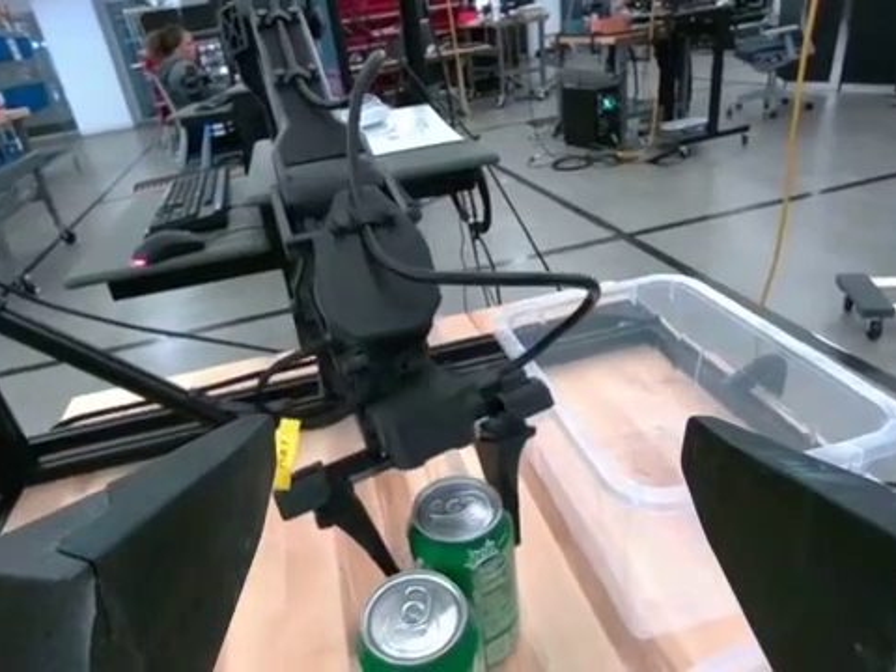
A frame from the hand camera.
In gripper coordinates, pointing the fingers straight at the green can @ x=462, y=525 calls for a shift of 1.3 centimetres right and 17.1 centimetres down.
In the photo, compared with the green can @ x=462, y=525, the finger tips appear higher.
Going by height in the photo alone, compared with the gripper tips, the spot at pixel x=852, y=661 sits lower.
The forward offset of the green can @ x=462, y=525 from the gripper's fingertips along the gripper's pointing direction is 19.9 centimetres.
